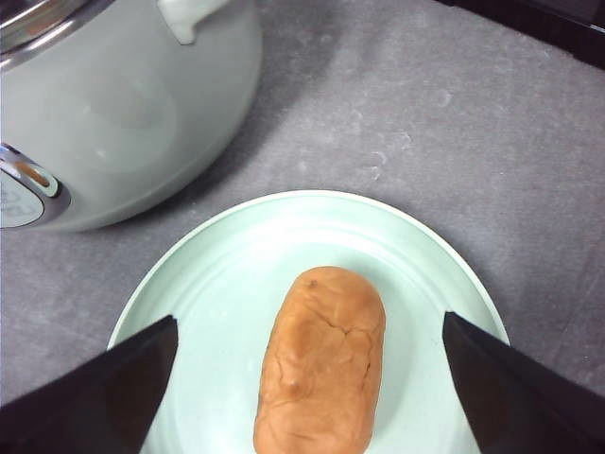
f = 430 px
Of the spot at column 568, row 274 and the spot at column 412, row 170, the one nearer the lens is the spot at column 568, row 274.
The photo places the spot at column 131, row 122 at a depth of 8.5 inches.
Looking through the camera, the spot at column 186, row 388 is about 9.1 inches away.
Of the spot at column 476, row 378 and the spot at column 527, row 305, the one with the larger depth is the spot at column 527, row 305.
Measured in 3D, the distance from the spot at column 476, row 378 to the spot at column 412, row 170 is 7.2 inches.
